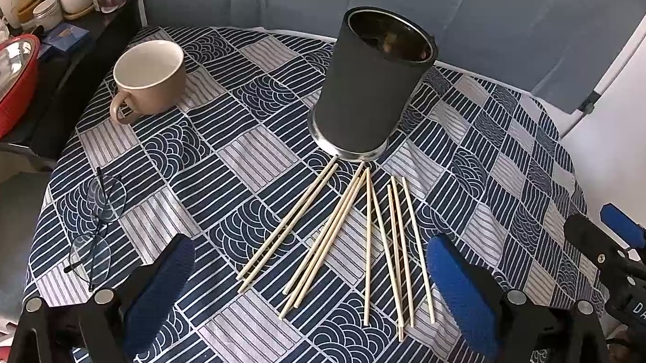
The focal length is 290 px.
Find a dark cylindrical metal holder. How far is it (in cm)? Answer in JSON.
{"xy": [384, 54], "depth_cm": 24.7}
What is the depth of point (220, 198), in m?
0.312
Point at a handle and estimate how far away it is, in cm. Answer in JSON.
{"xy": [121, 94], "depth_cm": 28.8}
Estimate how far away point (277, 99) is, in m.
0.409
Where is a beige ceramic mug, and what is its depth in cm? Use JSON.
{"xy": [150, 73], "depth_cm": 34.2}
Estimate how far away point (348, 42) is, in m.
0.264
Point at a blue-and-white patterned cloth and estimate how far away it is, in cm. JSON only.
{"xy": [217, 168], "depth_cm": 33.2}
